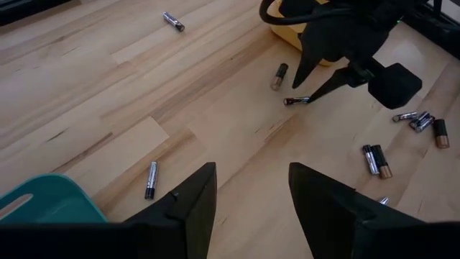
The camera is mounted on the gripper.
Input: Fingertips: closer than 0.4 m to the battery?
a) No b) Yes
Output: b
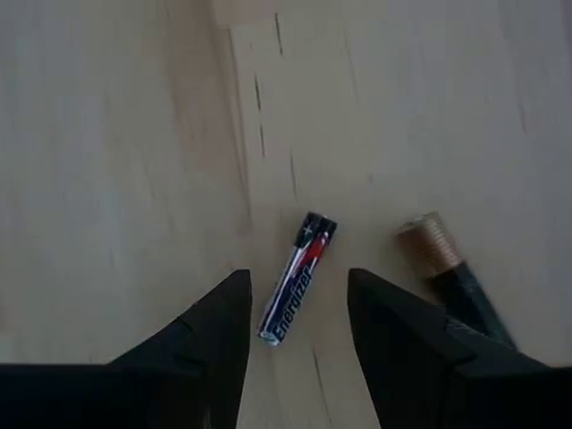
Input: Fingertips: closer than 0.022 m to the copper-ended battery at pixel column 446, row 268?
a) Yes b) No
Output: b
